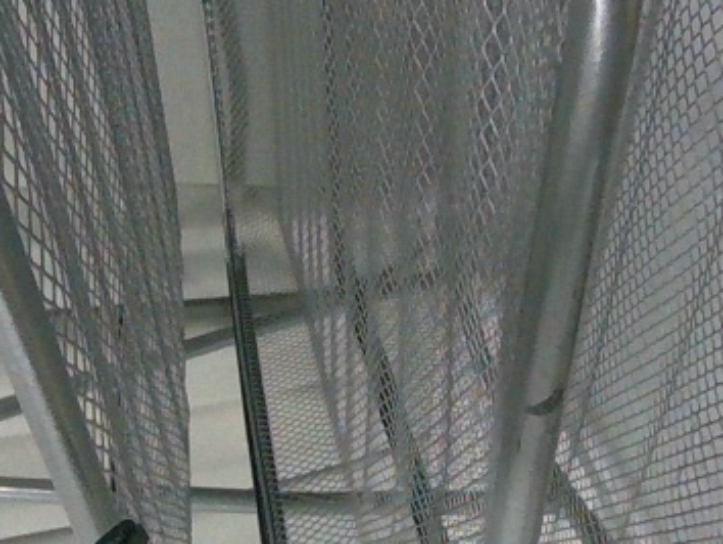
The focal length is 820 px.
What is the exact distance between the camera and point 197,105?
0.43m

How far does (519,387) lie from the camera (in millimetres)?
90

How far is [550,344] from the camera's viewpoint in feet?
0.28

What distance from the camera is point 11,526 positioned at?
20.73 inches

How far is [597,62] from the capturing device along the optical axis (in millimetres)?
74

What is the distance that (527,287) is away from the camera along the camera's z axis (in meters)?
0.09

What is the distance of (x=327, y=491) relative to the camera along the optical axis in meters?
0.30

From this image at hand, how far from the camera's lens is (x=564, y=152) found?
7.8cm
